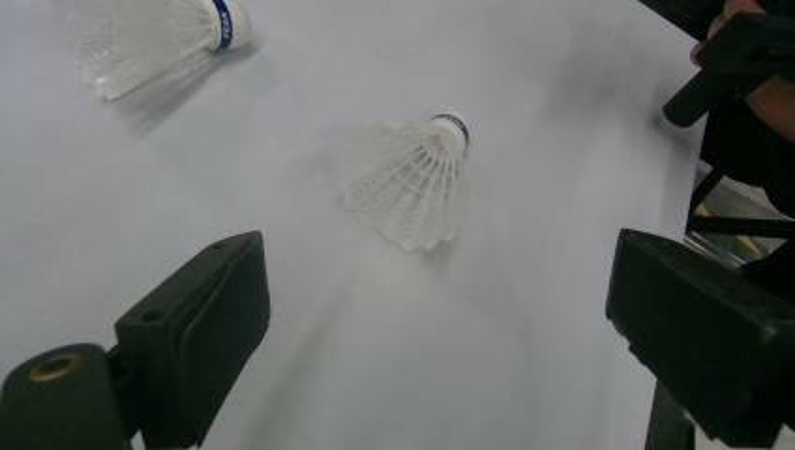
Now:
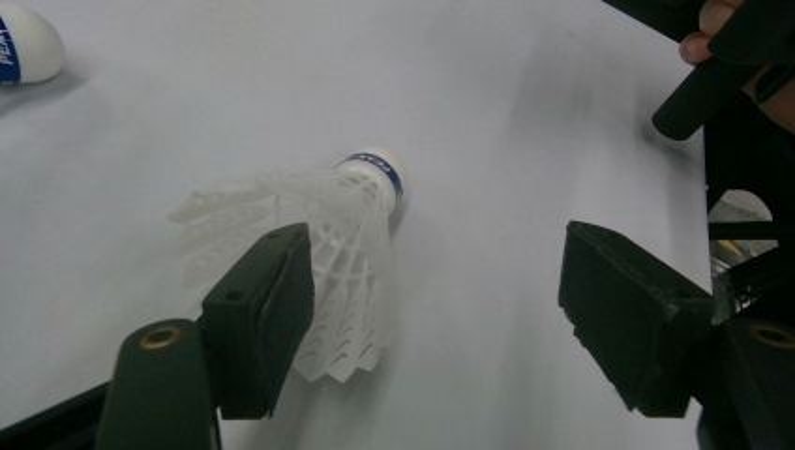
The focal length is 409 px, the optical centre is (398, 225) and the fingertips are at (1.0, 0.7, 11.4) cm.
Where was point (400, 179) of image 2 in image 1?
[468, 133]
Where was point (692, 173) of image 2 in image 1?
[688, 157]
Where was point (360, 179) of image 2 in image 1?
[446, 131]
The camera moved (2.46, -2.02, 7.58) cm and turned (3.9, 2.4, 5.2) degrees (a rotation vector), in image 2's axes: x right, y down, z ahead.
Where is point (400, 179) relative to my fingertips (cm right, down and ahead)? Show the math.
Match in image 1: (468, 133)
Lens distortion: small
Without the rotation = (468, 133) rotated by (-3.9, -2.4, -5.2) degrees = (443, 157)
Parallax in x = 443 - 400 = 43 px
Pixels from centre = 443 - 398 = 45 px
Depth = (focal length * move right - pixels from centre * move ahead) / parallax = (409 * 2.46 - 45 * 7.58) / 43 = (1006.14 - 341.1) / 43 = 665.04 / 43 = 15.5 cm
Right of the camera = (x - centre x) * depth / focal length = (400 - 398) * 15.5 / 409 = 0.1 cm
Down from the camera = (y - centre y) * depth / focal length = (179 - 225) * 15.5 / 409 = -1.7 cm
Offset = (right, down, depth) - fingertips = (0.1, -1.7, 15.5) - (1.0, 0.7, 11.4) = (-0.9, -2.4, 4.1) cm
Between the fingers? no
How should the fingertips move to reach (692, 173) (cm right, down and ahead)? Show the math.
Match in image 1: (688, 157)
Lens distortion: small
Without the rotation = (688, 157) rotated by (-3.9, -2.4, -5.2) degrees = (654, 163)
Parallax in x = 654 - 692 = -38 px
Pixels from centre = 654 - 398 = 256 px
Depth = (focal length * move right - pixels from centre * move ahead) / parallax = (409 * 2.46 - 256 * 7.58) / (-38) = (1006.14 - 1940.48) / (-38) = -934.34 / (-38) = 24.6 cm
Right of the camera ~ 18.0 cm
Down from the camera ~ -3.1 cm
Offset = (right, down, depth) - fingertips = (18.0, -3.1, 24.6) - (1.0, 0.7, 11.4) = (17.0, -3.8, 13.2) cm
Between the fingers? no
